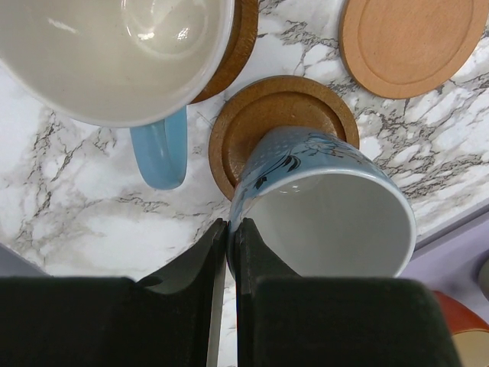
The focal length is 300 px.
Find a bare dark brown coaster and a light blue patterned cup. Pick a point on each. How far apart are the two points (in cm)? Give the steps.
Bare dark brown coaster: pixel (240, 46), depth ≈ 18.8 cm
Light blue patterned cup: pixel (325, 208), depth ≈ 19.3 cm
Offset across the image ≈ 11.6 cm
Depth offset = 19.3 - 18.8 = 0.5 cm
Total distance = √(offset across the image² + depth offset²) = √(11.6² + 0.5²) = 11.6 cm
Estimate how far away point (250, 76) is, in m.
0.204
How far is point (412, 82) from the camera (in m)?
0.201
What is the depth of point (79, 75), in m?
0.114
